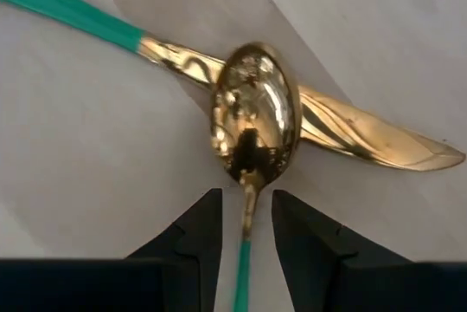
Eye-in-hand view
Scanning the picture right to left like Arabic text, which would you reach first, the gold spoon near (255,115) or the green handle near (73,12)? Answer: The gold spoon.
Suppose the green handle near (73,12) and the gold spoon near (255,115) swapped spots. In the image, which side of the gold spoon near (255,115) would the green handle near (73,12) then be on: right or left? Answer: Right.
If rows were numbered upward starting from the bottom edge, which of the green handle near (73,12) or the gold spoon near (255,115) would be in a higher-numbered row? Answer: The green handle.
